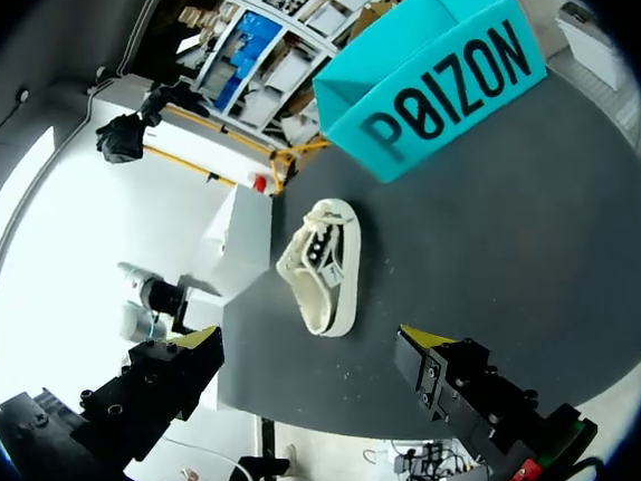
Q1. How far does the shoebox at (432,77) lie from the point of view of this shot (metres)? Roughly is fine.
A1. 0.22m

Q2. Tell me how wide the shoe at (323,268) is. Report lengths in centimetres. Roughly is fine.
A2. 14cm

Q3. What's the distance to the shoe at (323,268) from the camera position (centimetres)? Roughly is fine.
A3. 36cm

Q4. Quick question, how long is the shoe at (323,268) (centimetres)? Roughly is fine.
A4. 24cm

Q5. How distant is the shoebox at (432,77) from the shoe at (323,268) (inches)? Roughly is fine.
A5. 13in

